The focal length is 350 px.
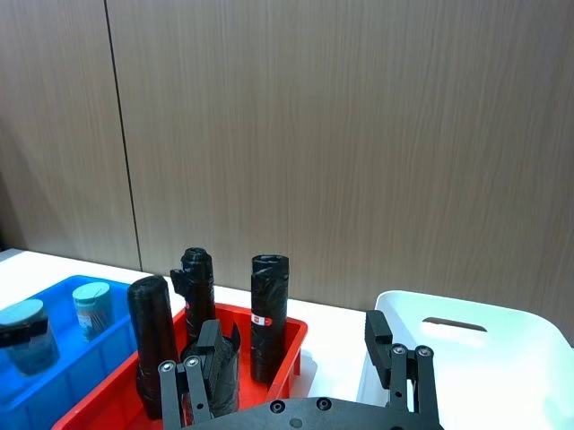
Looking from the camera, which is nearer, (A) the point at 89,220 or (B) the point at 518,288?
(B) the point at 518,288

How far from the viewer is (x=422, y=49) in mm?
470

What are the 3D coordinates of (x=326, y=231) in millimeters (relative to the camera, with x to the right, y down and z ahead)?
(68, 27, 594)

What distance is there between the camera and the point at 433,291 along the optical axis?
22.32 inches

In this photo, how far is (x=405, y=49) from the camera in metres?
0.477

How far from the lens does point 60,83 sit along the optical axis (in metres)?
0.663

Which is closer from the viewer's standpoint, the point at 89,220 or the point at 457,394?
the point at 457,394

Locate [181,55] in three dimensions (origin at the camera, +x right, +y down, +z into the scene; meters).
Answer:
(-0.172, -0.264, 0.580)

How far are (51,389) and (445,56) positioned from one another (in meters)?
0.610

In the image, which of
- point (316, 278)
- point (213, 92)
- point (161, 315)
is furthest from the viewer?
point (316, 278)

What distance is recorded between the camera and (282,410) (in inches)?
4.00

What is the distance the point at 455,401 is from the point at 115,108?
0.705 meters

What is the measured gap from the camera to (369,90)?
0.507 m

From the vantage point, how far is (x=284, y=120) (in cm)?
55.9

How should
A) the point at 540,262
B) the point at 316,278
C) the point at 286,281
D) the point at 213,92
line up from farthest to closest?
the point at 316,278
the point at 213,92
the point at 540,262
the point at 286,281

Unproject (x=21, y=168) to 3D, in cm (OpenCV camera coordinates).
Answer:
(-57.1, -10.2, 75.8)

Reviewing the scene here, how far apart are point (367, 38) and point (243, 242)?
15.22 inches

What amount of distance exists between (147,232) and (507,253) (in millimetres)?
634

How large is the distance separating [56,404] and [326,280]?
0.411 m

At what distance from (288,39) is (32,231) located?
71.9cm

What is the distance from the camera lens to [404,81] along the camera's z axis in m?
0.490

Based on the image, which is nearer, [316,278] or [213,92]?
[213,92]

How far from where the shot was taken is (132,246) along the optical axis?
733 mm
